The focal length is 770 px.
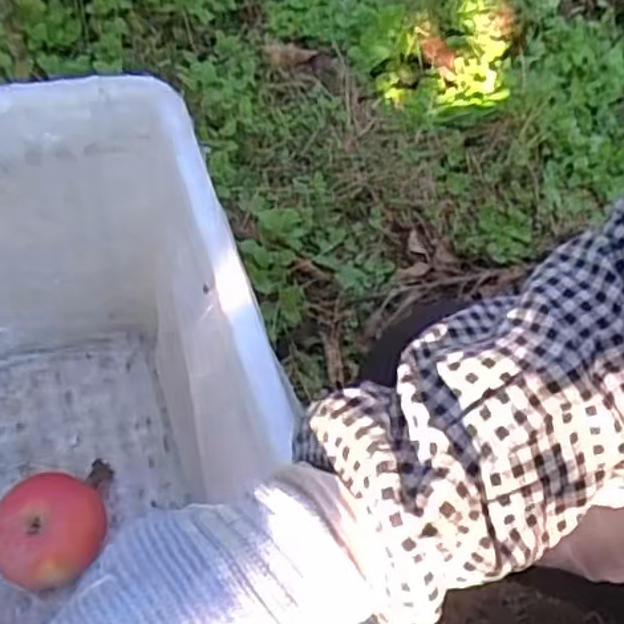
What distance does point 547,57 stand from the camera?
0.970 metres

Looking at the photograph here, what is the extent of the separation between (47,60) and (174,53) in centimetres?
18.0

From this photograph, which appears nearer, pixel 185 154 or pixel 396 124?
pixel 185 154

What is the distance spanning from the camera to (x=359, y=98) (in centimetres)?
94.4

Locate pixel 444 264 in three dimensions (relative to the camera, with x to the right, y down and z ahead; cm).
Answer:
(13.9, -4.9, 81.4)

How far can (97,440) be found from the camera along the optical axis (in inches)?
25.46

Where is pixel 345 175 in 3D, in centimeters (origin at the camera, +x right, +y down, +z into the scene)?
(3.8, -15.2, 87.2)

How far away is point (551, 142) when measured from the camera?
2.860 ft

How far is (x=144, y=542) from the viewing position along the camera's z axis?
0.265 m

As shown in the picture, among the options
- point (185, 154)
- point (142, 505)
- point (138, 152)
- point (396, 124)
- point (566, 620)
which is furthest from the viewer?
point (396, 124)

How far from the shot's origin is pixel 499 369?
319 mm

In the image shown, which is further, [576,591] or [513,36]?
[513,36]

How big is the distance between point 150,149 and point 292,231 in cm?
22.8

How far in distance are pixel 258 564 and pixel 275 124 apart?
0.724 meters

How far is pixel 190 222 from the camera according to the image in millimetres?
457

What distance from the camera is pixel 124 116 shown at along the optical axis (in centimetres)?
51.2

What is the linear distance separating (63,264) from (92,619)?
0.389 m

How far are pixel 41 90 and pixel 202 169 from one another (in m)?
0.114

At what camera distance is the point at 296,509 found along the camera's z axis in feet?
0.892

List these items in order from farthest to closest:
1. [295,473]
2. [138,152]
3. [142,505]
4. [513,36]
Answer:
[513,36] → [142,505] → [138,152] → [295,473]

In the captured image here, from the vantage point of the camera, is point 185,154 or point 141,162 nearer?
point 185,154

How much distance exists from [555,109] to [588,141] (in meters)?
0.053

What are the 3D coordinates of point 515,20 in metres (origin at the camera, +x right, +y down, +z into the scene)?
(0.273, -0.390, 1.045)
